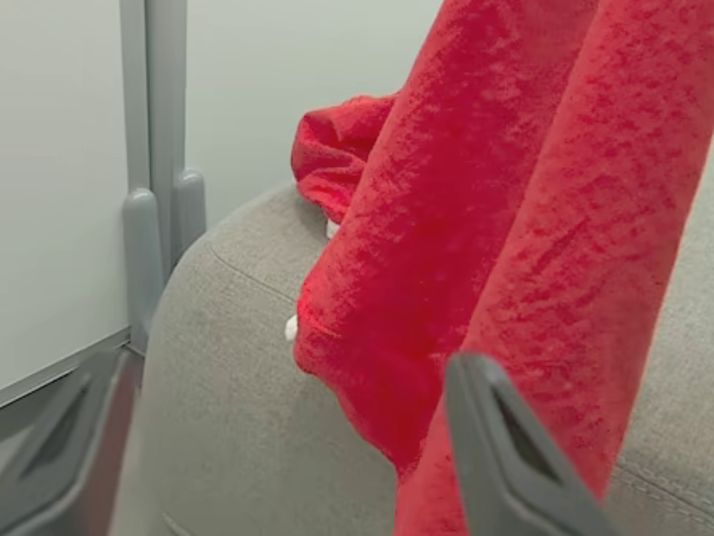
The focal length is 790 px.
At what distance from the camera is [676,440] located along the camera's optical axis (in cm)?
38.0

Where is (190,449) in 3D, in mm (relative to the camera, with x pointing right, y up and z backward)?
(-113, -125, -523)

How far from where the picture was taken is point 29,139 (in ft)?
2.21

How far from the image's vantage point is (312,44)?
3.119ft

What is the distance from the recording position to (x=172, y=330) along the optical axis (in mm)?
522

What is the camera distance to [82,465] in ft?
0.27

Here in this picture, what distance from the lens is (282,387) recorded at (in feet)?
1.51

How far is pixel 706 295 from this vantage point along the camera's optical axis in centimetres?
46.0

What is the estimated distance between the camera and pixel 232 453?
0.49 meters

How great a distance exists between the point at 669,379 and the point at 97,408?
36.8 cm

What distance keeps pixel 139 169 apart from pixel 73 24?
167 millimetres

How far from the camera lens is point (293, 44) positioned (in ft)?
3.02

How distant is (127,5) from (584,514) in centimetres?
72.8

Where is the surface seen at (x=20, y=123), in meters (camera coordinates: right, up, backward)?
(-0.290, 0.127, -0.661)

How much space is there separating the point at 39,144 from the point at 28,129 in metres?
0.02

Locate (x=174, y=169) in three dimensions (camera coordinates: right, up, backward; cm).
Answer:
(-19.4, 10.6, -83.5)
